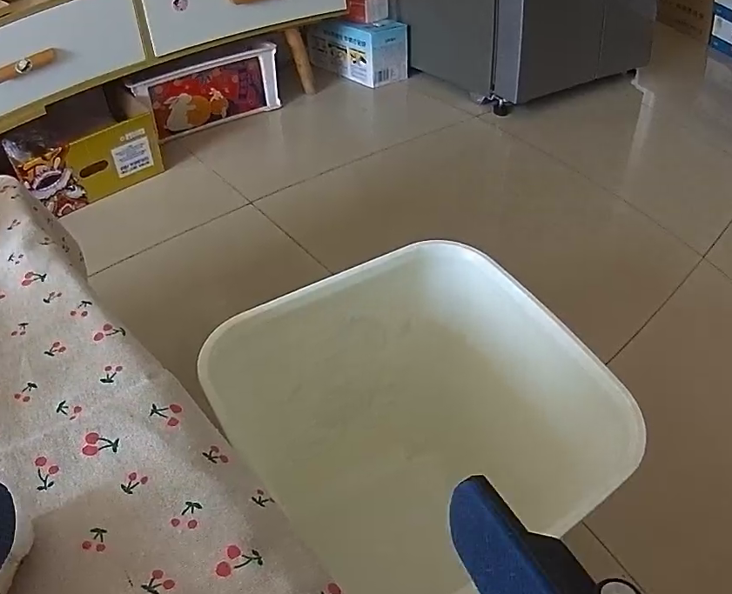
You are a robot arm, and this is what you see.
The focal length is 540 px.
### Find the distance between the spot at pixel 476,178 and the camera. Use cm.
approx. 98.4 cm

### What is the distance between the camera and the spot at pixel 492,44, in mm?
approx. 1101 mm

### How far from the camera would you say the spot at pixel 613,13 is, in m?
approx. 1.227 m

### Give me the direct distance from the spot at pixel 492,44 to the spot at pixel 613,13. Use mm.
approx. 487 mm

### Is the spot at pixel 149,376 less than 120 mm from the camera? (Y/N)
N

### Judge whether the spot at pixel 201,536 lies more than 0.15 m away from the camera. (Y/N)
Y

